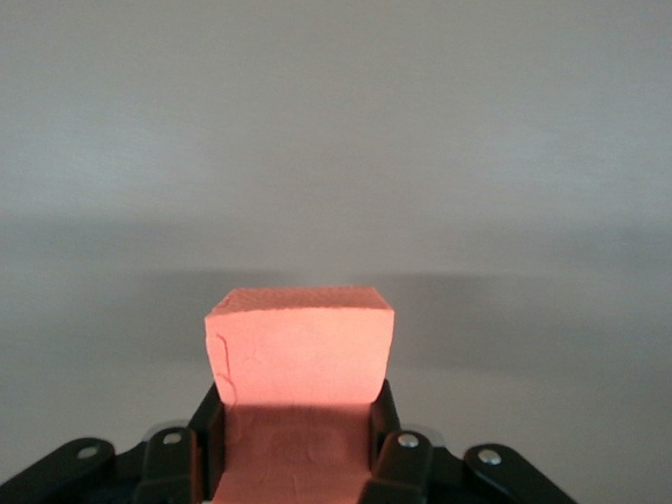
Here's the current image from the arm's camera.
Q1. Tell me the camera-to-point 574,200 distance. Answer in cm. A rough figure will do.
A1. 30

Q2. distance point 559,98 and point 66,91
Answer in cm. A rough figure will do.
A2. 34

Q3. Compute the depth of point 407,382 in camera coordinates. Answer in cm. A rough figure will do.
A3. 32

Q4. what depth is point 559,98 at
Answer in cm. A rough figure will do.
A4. 29

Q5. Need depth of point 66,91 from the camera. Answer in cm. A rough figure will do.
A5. 31

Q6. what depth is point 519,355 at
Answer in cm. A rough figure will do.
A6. 31

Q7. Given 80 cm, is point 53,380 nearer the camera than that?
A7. yep

